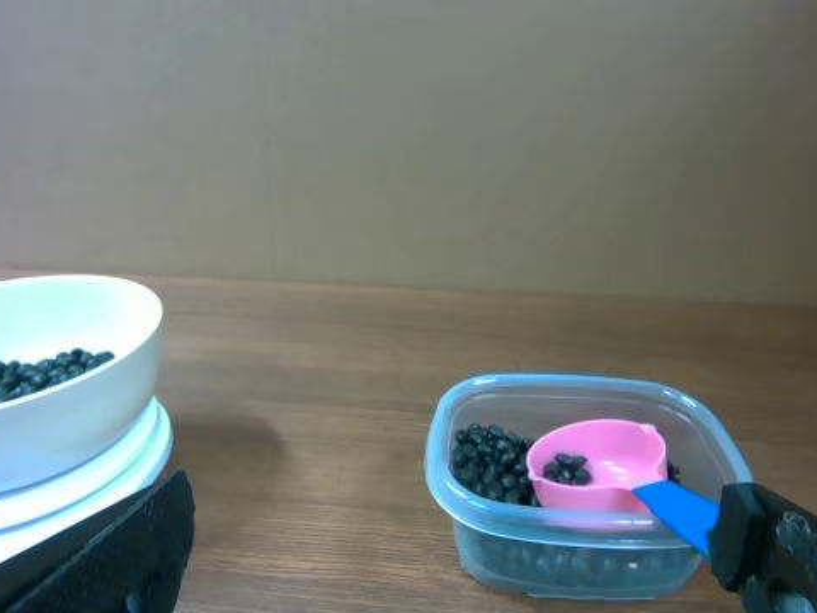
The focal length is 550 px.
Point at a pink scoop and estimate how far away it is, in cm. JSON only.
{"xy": [622, 445], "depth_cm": 32.0}
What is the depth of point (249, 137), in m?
0.574
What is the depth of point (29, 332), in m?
0.373
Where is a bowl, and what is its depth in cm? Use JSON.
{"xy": [4, 445], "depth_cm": 25.6}
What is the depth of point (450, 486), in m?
0.255
